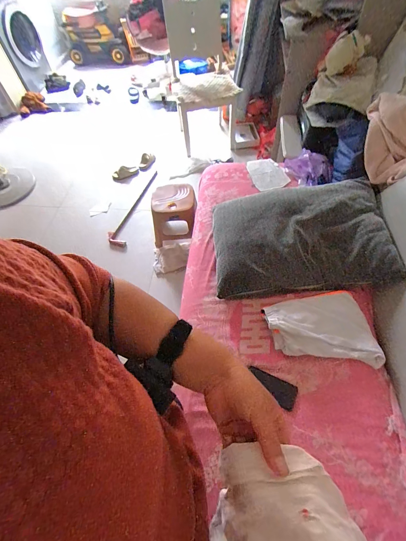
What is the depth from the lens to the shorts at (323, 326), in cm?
88.7
